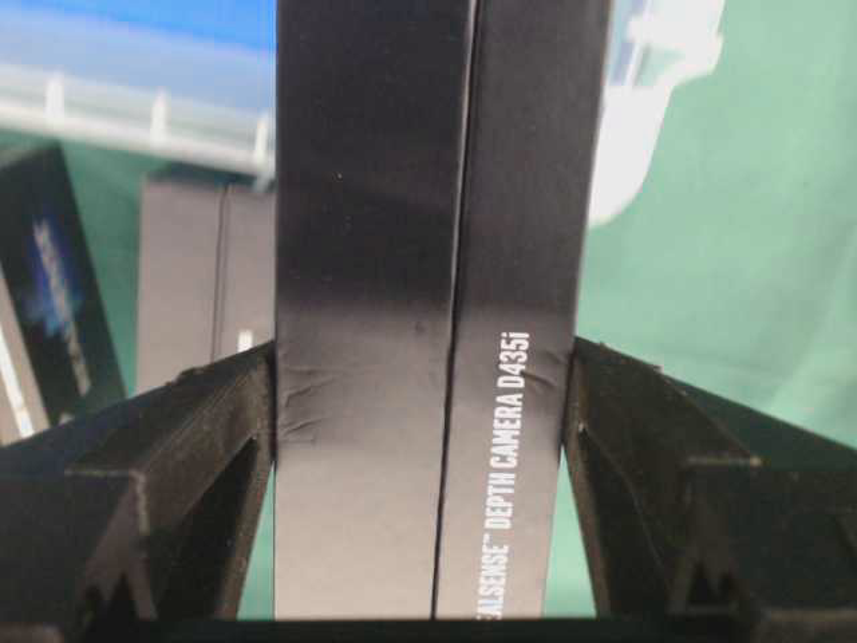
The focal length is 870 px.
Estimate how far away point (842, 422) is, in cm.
47.3
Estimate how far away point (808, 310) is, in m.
0.45
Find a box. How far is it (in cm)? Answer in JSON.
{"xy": [372, 77], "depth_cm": 12.2}
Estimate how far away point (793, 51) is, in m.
0.40
